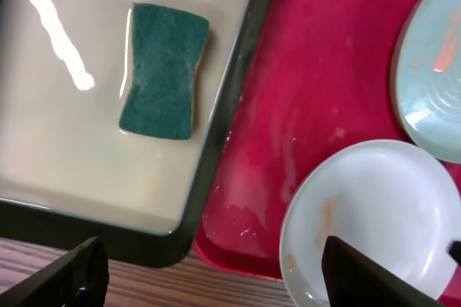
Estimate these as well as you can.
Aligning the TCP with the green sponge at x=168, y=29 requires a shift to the left.
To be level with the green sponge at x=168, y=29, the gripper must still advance 13.7cm.
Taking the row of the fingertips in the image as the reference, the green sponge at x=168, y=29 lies above it.
